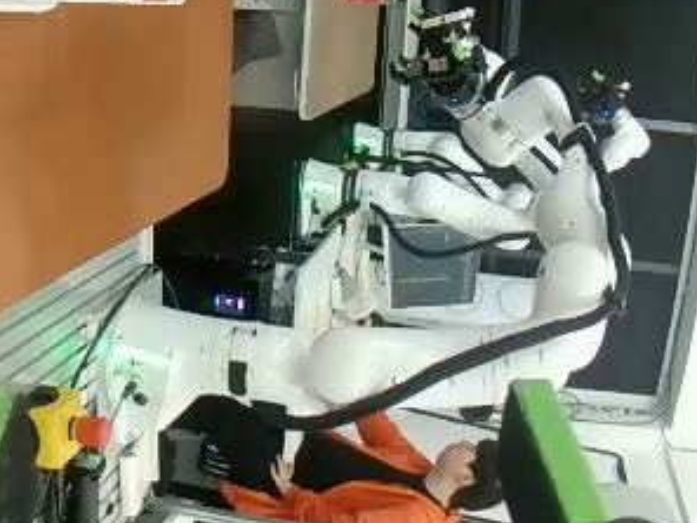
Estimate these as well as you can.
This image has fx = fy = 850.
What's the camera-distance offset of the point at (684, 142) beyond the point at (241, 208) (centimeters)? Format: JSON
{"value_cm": 249}
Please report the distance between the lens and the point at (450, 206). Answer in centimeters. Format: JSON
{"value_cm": 219}
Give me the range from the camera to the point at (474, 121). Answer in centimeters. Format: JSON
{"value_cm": 141}
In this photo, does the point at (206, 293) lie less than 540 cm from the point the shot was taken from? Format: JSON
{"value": true}
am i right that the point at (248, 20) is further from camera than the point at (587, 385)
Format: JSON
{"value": false}
